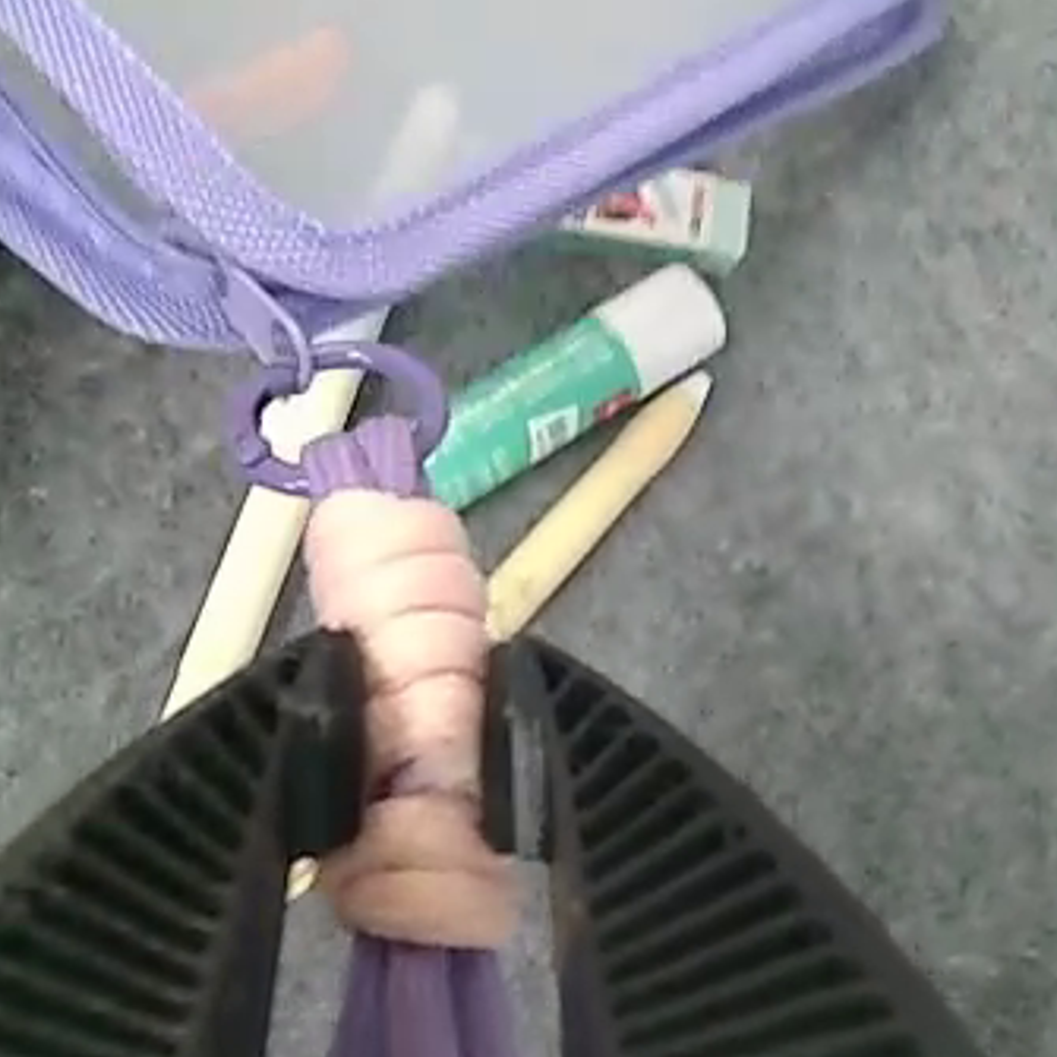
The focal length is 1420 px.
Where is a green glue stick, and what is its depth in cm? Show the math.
Pixel: (566, 392)
Endpoints: (543, 342), (595, 428)
Size in pixels = sqrt((595 - 543)**2 + (428 - 342)**2) = 100 px
Actual size ~ 1.9 cm
Depth = focal length * actual size / size in pixels = 1420 * 1.9 / 100 = 27.0 cm
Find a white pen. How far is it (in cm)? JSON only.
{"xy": [247, 591], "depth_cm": 26.3}
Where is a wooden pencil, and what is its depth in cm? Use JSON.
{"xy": [597, 503], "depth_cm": 27.5}
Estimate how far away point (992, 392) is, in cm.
30.3
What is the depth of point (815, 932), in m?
0.096
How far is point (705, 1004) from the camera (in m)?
0.090
